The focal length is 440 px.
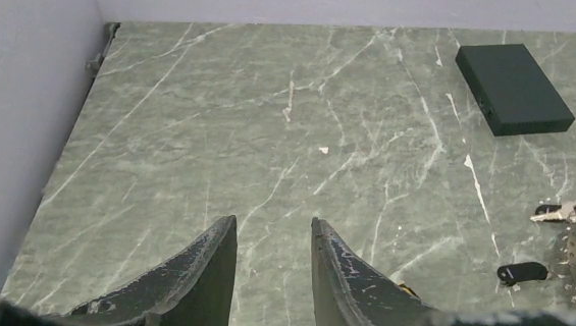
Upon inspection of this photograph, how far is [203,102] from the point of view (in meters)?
0.600

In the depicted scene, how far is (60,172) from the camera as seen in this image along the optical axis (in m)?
0.522

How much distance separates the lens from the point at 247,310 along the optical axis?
41.7cm

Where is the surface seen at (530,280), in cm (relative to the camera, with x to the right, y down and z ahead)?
(24.5, 11.9, 43.6)

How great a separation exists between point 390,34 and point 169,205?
0.443 m

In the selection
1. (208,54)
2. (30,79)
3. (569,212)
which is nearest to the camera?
(569,212)

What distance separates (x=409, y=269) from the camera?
0.445 metres

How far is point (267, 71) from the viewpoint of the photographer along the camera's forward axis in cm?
64.2

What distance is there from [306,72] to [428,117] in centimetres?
18.4

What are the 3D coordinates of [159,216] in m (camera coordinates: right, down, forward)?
(-0.141, 0.059, 0.484)

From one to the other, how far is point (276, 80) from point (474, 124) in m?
0.275

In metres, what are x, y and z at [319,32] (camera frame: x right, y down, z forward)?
(0.050, -0.208, 0.704)

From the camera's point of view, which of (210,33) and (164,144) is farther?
(210,33)

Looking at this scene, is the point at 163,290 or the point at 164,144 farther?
the point at 164,144

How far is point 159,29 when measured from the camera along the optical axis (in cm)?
70.9

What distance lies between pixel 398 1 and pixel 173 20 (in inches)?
14.22

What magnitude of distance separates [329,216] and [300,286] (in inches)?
3.51

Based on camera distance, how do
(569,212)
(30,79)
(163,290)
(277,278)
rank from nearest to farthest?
(163,290), (277,278), (569,212), (30,79)

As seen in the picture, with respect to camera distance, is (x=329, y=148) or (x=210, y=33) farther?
(x=210, y=33)

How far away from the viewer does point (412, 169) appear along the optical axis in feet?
1.732

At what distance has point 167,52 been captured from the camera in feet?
2.193

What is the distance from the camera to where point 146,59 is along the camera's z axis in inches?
25.93

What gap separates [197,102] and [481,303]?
16.54 inches
